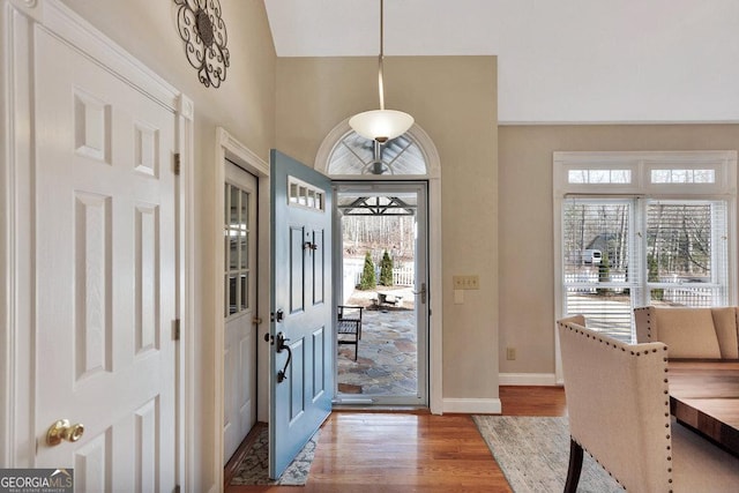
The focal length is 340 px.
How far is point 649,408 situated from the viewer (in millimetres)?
1262

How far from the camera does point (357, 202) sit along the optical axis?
9.87 ft

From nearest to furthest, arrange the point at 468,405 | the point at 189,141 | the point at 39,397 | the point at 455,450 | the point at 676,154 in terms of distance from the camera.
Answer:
1. the point at 39,397
2. the point at 189,141
3. the point at 455,450
4. the point at 468,405
5. the point at 676,154

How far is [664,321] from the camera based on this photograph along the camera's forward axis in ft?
6.70

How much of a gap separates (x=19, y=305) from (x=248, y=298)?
5.26 feet

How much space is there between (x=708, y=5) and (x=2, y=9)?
13.2ft

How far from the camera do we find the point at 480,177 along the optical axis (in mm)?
2773

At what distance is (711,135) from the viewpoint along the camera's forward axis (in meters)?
3.30

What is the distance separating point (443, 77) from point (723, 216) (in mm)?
3152

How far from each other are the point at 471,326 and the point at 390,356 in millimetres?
916

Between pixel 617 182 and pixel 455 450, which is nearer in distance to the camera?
pixel 455 450

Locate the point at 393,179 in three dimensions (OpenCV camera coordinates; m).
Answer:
(0.20, -0.57, 2.84)

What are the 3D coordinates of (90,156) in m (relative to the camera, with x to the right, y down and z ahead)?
(-0.87, -0.28, 1.04)

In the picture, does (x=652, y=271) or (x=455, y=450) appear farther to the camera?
(x=652, y=271)

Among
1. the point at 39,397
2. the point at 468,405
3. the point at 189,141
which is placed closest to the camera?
the point at 39,397

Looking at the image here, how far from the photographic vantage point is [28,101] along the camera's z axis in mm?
858

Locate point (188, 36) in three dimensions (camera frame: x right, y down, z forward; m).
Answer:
(-0.83, -0.97, 1.54)

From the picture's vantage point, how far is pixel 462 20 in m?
2.60

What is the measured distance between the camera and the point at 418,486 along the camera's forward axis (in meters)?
1.93

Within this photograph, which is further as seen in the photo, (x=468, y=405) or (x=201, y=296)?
(x=468, y=405)

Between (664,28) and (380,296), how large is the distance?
318 cm

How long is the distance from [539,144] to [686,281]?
200cm

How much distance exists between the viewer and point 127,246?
1.19m
